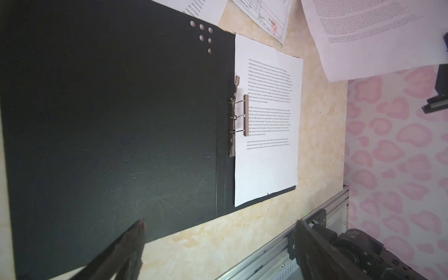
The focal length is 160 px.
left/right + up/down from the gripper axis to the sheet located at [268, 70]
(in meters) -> right 0.108 meters, up 0.062 meters
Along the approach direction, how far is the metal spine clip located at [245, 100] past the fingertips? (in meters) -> 0.212 meters
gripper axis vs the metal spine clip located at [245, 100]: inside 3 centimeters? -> no
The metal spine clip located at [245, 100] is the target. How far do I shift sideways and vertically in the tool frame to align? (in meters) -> right 0.049 meters, up 0.022 meters
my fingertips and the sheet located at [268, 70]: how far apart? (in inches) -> 12.6 inches
